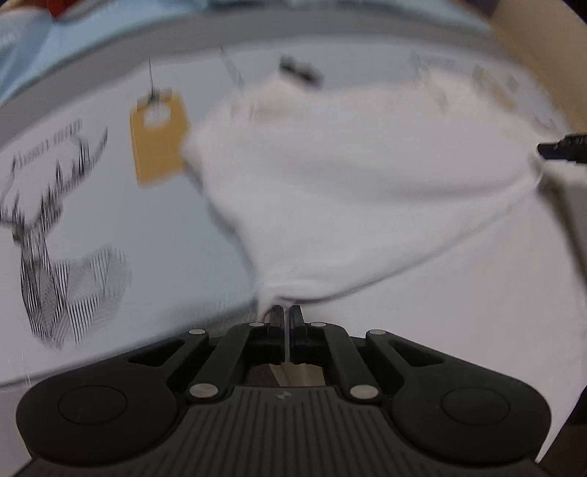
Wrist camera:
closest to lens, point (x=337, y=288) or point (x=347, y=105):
Point (x=337, y=288)
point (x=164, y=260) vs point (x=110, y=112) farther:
Point (x=110, y=112)
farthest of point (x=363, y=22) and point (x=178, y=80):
Point (x=363, y=22)
